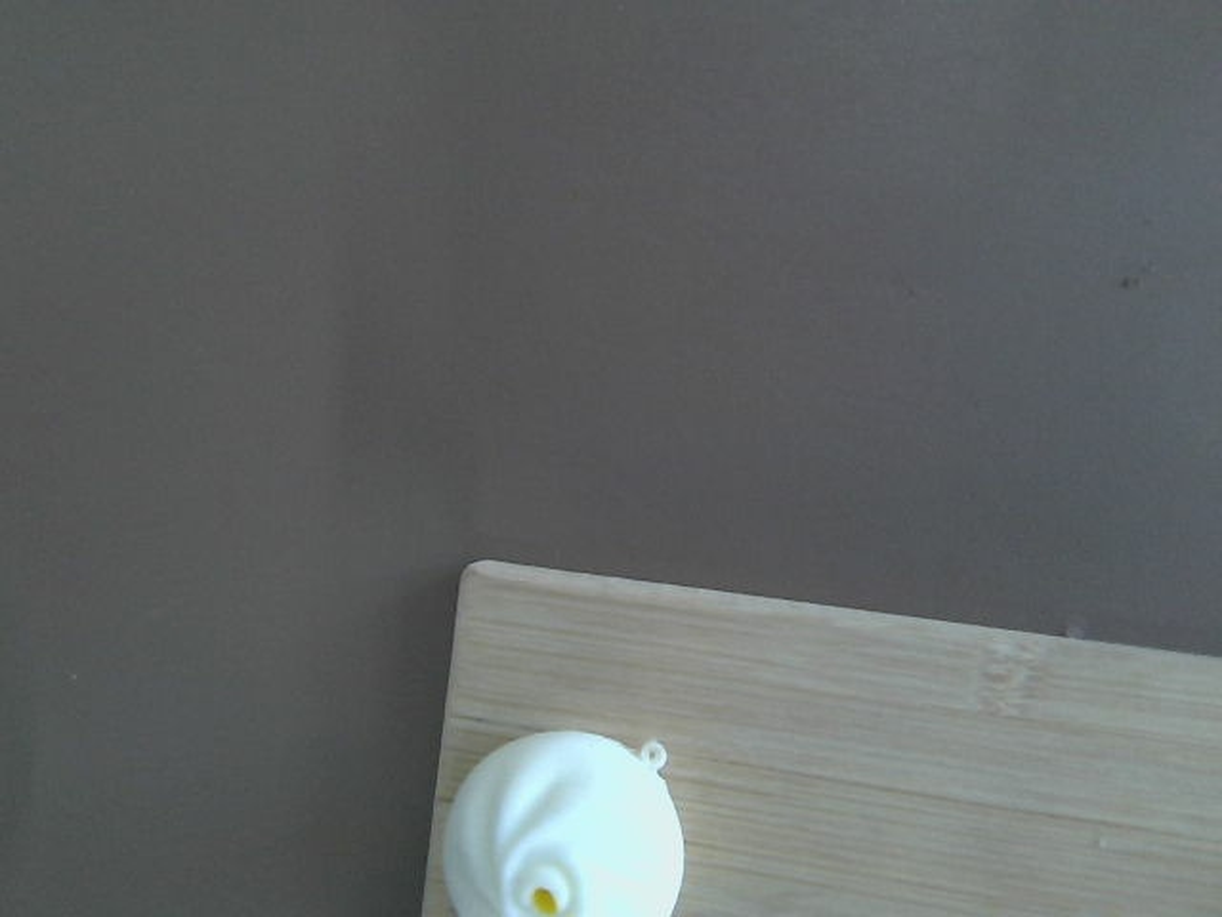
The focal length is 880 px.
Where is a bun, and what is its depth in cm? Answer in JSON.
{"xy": [569, 831], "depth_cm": 20.4}
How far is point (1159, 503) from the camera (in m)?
0.233
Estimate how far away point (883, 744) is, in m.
0.226
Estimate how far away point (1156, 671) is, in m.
0.218
